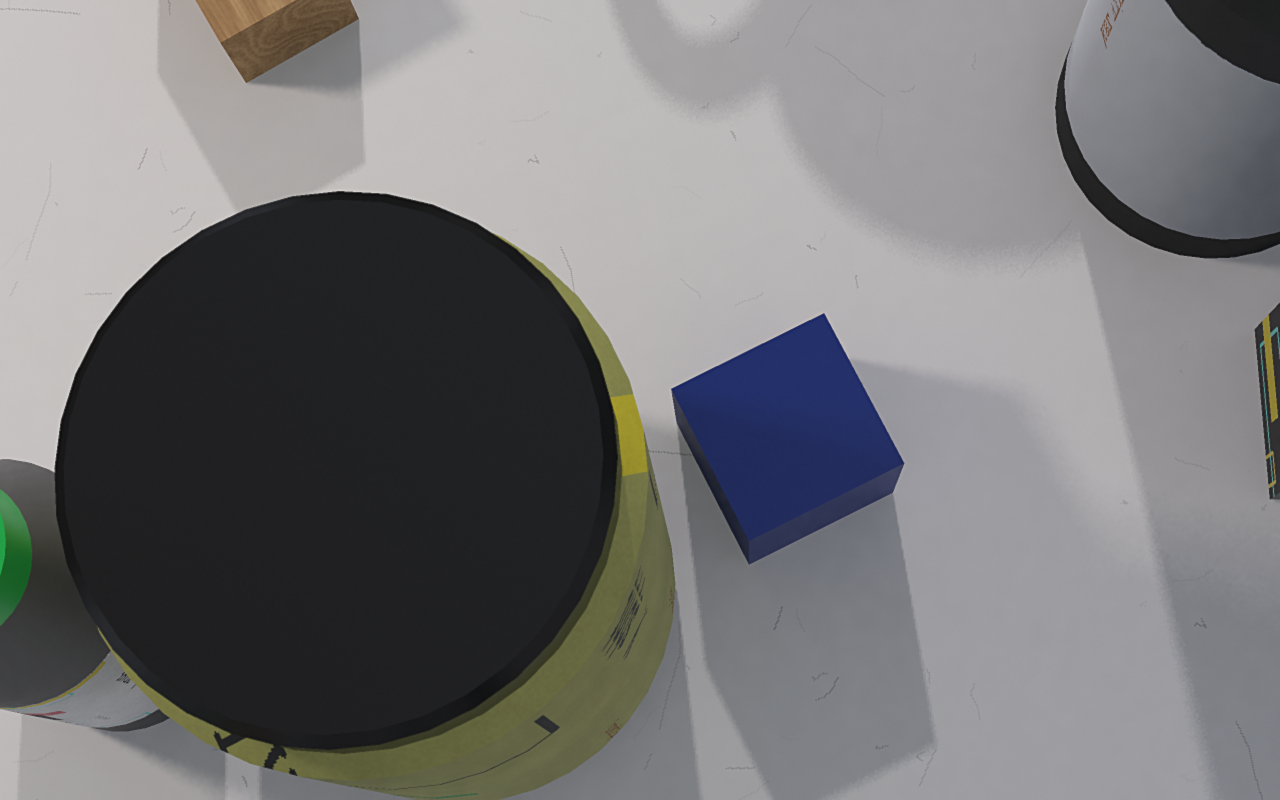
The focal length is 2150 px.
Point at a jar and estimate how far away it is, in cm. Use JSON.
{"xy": [368, 501], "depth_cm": 30.9}
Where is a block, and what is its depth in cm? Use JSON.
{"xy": [787, 438], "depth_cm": 42.8}
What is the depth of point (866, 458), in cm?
42.6
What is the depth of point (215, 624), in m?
0.307
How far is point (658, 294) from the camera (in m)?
0.471
